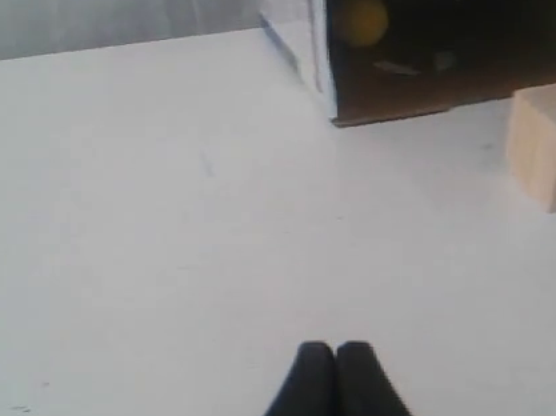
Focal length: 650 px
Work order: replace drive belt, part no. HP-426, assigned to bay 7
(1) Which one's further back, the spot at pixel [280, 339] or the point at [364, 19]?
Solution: the point at [364, 19]
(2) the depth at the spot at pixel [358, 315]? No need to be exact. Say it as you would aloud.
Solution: thirty-five centimetres
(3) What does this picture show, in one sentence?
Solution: A blurry view of a mostly bare, pale surface, with a dark open box-like object, part of a light tan block, and the dark tips of a gripper at the edges.
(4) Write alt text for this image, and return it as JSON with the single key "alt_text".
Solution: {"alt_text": "Gripper tips over a pale surface with a dark box-like object and a tan block near the edges"}
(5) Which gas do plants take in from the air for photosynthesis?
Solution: Carbon dioxide
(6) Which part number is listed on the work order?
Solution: HP-426
